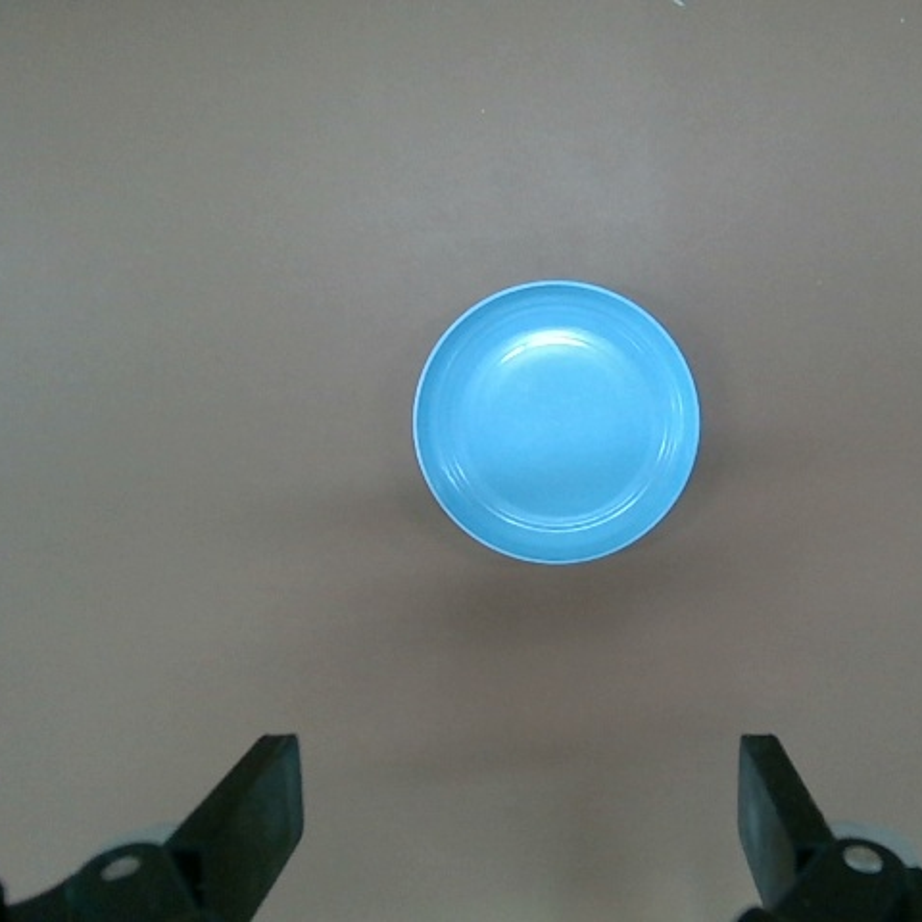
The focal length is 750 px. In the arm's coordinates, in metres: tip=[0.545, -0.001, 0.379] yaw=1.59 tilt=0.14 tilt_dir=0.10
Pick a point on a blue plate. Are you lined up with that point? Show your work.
Blue plate: at (556, 408)
Where the gripper would land: (547, 437)
Offset right in the image ≈ 0.006 m
Offset up in the image ≈ 0.020 m
Image right, in the arm's axes = (cos(yaw), sin(yaw)) = (cos(1.59), sin(1.59)) = (-0.019, 1.000)
Image up, in the arm's axes = (-sin(yaw), cos(yaw)) = (-1.000, -0.019)
Move = offset right × image right + offset up × image up = 0.006 × (-0.019, 1.000) + 0.020 × (-1.000, -0.019) = (-0.020, 0.006) m
Goal = tip + move = (0.545, -0.001) + (-0.020, 0.006) = (0.525, 0.005) m
Distance to move = √((-0.020)² + 0.006²) = 0.021 m
Lined up (within 0.02 m)? 0.021 ≥ 0.02, so no
